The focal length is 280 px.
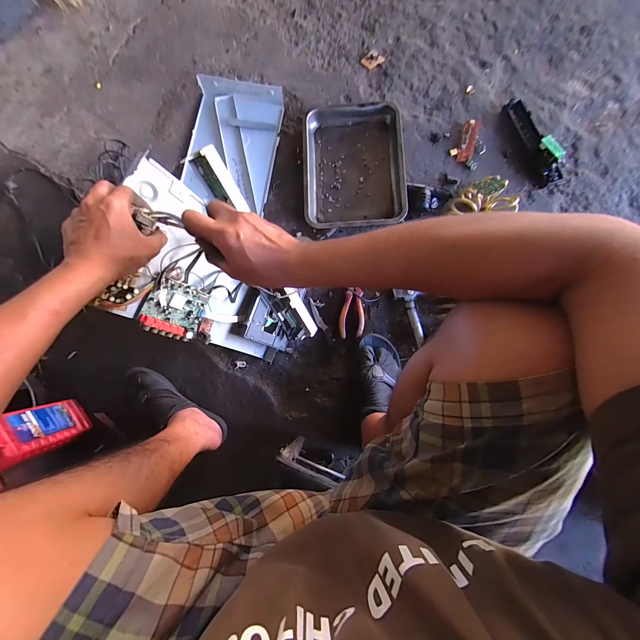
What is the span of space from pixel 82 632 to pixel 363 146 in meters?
0.953

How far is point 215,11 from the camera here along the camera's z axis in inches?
32.38

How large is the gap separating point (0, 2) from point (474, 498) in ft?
4.984

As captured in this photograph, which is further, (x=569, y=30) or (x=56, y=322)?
(x=569, y=30)

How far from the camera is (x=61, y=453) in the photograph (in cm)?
64.2

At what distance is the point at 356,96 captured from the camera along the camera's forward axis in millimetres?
801

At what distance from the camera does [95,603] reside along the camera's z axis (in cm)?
20.4

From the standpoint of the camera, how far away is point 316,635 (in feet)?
0.662

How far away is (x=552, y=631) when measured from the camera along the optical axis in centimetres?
13.5

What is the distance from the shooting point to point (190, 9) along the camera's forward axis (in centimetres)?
82.3

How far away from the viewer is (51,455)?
62.1 cm

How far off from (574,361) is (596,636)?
0.444 ft

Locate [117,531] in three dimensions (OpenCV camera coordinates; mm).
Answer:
(-178, 185, 242)

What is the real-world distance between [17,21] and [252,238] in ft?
3.905

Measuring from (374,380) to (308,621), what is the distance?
17.73 inches

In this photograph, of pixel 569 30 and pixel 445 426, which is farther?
pixel 569 30

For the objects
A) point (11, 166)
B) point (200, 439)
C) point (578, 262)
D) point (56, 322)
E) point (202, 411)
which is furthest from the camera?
point (11, 166)

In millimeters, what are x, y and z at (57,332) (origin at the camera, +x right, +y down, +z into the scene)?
(-277, 13, 290)

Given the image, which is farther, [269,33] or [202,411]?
[269,33]

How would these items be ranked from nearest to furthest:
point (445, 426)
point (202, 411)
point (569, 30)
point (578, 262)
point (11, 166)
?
point (578, 262) → point (445, 426) → point (202, 411) → point (11, 166) → point (569, 30)

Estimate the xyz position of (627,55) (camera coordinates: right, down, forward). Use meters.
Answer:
(0.884, -0.759, 0.792)

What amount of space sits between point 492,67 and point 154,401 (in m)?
1.295

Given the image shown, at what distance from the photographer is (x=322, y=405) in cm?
69.1
